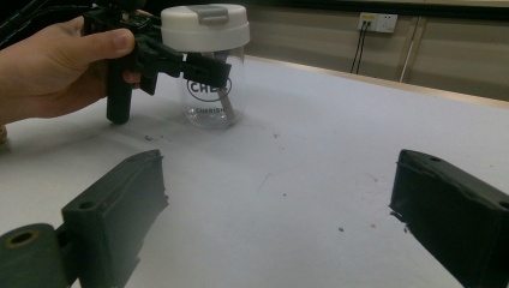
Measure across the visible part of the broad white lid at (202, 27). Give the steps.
True span ≈ 7.6 cm
Opposite edges: (161, 27), (247, 27)
Span in pixels = 247 − 161 = 86 px
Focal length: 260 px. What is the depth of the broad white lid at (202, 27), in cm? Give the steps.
Depth = focal length × true span ÷ span in pixels = 260 × 7.6 ÷ 86 = 23.0 cm
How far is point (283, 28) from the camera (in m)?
1.526
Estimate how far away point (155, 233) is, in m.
0.165
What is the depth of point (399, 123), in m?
0.294
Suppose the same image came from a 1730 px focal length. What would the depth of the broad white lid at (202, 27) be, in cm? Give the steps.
Depth = focal length × true span ÷ span in pixels = 1730 × 7.6 ÷ 86 = 152.9 cm
